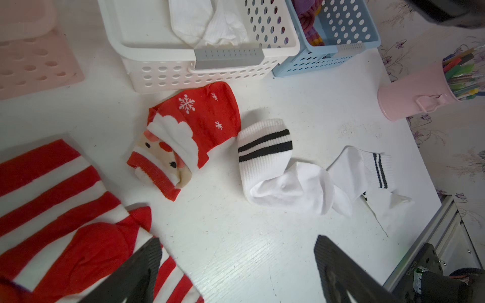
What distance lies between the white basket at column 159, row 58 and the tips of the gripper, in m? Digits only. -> 0.148
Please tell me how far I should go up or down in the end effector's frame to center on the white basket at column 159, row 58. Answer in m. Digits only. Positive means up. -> 0.087
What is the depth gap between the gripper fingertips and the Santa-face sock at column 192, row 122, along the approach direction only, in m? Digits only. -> 0.147
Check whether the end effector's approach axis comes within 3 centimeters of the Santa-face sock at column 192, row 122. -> no
